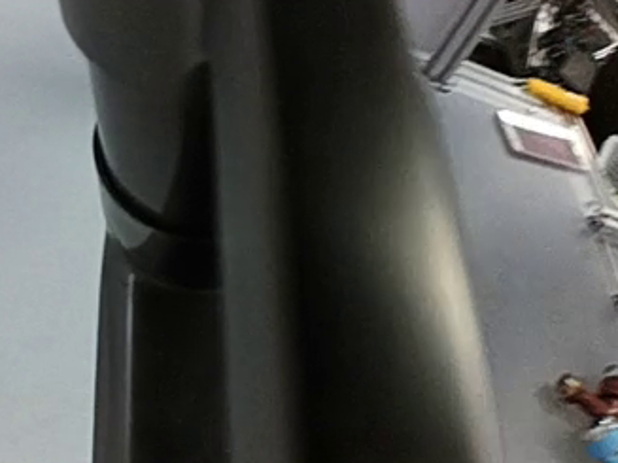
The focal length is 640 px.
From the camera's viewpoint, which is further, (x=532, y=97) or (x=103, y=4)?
(x=532, y=97)

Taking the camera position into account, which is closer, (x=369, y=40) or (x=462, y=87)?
(x=369, y=40)

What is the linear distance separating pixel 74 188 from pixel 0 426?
21.5cm

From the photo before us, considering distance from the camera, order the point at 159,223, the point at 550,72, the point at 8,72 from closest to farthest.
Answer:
1. the point at 159,223
2. the point at 8,72
3. the point at 550,72

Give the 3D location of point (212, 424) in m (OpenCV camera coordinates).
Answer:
(-0.012, 0.024, 0.078)

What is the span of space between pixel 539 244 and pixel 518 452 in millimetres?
266

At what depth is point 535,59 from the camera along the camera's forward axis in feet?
8.66

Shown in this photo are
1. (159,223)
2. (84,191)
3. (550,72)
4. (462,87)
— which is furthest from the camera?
(550,72)

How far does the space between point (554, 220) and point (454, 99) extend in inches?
7.93

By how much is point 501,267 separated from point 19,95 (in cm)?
51.4

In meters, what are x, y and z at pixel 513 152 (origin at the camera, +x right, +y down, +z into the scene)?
(0.266, -0.099, 0.805)

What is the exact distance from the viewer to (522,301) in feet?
2.14

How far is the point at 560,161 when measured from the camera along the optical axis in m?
0.84

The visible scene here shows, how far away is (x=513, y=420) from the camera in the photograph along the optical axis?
558 mm

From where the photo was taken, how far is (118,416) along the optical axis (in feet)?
0.26

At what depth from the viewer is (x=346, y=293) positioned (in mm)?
40

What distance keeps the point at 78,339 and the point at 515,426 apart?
0.39 metres

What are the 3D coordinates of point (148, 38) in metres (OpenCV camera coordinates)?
(-0.014, -0.018, 0.056)

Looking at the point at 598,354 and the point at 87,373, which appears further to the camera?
the point at 598,354

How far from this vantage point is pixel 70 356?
16.91 inches

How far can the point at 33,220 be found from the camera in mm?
477

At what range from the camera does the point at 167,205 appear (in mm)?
72

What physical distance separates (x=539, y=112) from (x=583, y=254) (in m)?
0.25
